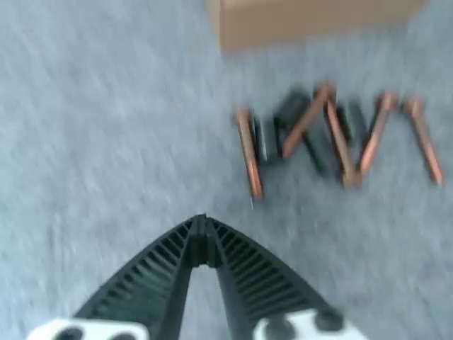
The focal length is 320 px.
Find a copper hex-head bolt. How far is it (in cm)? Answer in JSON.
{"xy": [414, 105], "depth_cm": 26.1}
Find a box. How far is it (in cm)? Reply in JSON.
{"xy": [244, 23], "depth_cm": 24.9}
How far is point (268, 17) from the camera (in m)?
0.249
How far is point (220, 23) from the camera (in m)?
0.249
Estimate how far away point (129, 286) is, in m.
0.090
